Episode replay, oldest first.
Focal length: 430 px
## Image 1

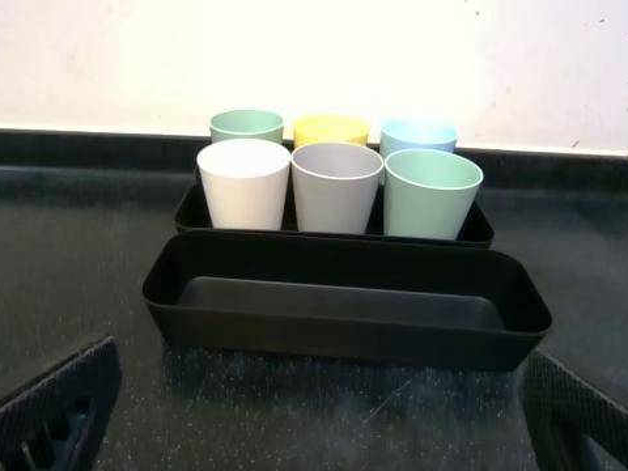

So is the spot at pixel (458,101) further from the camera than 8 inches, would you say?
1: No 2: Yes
2

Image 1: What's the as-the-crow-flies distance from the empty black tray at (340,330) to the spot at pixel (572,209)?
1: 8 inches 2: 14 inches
2

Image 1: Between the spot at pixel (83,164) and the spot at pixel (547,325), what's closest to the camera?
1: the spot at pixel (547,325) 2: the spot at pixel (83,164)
1

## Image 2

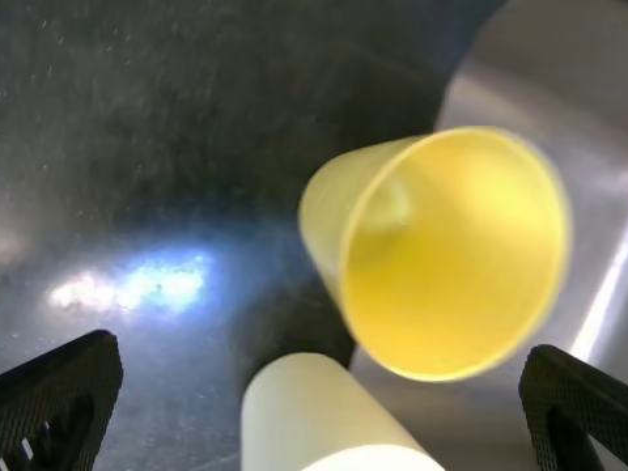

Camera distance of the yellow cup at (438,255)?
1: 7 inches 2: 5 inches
1

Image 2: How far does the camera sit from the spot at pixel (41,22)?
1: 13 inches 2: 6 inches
2

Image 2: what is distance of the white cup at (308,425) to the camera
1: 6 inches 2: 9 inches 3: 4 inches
1

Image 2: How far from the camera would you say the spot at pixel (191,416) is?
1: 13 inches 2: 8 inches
2

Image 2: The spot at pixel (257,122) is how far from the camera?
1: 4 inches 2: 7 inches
2

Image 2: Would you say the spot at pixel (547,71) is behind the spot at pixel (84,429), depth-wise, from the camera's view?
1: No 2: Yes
2

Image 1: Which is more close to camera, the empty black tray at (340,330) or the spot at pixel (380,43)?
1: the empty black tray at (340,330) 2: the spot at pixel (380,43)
1

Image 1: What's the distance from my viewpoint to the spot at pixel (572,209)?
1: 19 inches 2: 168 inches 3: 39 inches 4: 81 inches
1

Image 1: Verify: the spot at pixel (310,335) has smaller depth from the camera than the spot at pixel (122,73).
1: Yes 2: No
1

